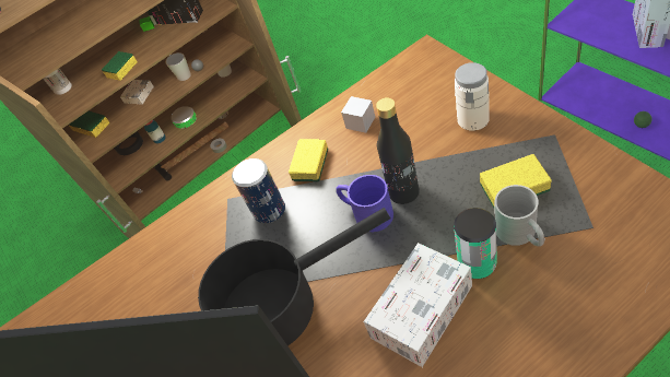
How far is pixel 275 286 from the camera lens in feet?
3.47

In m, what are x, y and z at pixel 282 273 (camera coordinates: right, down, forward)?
(-0.094, 0.153, 1.072)

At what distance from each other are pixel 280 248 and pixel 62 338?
1.585ft

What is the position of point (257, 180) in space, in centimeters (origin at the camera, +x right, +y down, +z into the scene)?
(-13.6, -1.3, 106.5)

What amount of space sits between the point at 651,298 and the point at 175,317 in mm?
739

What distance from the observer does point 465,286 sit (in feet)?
3.09

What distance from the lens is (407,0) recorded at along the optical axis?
8.757ft

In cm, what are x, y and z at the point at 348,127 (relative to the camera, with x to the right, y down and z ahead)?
(2.9, -13.0, 126.5)

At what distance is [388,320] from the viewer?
90.4 cm

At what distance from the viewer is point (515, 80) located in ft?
7.28

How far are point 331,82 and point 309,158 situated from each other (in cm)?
129.1

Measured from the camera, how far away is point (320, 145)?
3.983ft

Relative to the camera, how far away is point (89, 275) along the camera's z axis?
3.860 ft

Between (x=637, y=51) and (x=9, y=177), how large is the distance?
7.749ft

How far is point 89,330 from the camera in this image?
541mm

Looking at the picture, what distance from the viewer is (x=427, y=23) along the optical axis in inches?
99.94
